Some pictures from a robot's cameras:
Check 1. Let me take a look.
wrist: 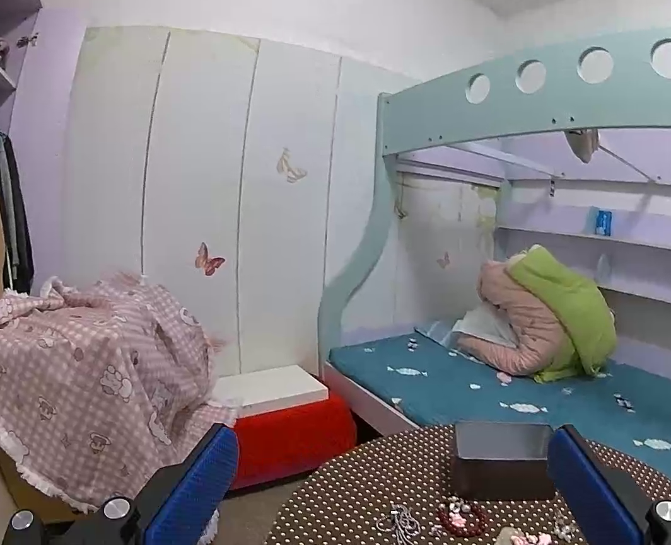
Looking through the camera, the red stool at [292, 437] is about 4.5 feet away.
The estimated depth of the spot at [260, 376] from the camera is 5.2 feet.
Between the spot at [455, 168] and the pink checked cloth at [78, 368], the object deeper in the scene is the spot at [455, 168].
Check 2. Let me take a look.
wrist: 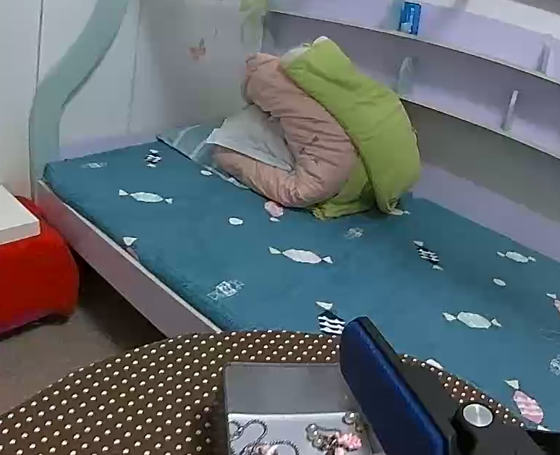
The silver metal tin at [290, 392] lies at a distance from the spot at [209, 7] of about 5.6 feet.
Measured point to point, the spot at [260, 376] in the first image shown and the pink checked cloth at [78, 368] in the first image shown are 3.3 feet apart.
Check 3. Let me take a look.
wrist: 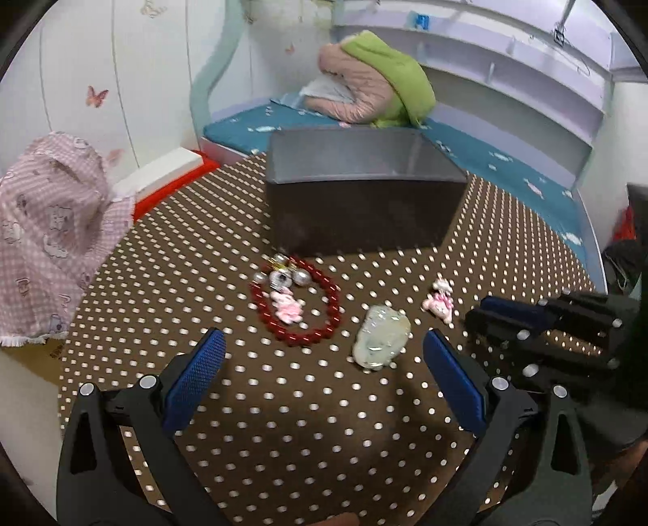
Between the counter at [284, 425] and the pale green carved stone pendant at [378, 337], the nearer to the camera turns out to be the counter.
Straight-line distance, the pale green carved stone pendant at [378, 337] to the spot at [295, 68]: 6.1 feet.
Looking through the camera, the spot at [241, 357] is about 0.4 feet away.
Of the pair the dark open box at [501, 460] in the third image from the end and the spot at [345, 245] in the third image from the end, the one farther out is the spot at [345, 245] in the third image from the end.
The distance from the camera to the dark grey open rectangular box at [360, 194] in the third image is 0.5 feet.
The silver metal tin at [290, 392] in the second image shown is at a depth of 1.2 feet.
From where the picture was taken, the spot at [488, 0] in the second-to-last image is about 4.7 feet away.
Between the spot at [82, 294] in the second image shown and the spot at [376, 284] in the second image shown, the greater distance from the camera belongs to the spot at [82, 294] in the second image shown.
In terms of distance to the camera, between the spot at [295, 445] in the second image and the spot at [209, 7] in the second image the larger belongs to the spot at [209, 7] in the second image.
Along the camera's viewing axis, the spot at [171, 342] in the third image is 0.5 feet out.
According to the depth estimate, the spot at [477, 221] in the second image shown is 5.5 feet from the camera.
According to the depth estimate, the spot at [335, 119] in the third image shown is 3.9 feet from the camera.
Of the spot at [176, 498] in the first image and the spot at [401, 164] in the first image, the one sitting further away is the spot at [401, 164] in the first image.
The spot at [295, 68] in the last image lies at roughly 4.4 feet from the camera.
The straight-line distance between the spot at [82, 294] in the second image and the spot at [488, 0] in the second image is 6.2 feet.
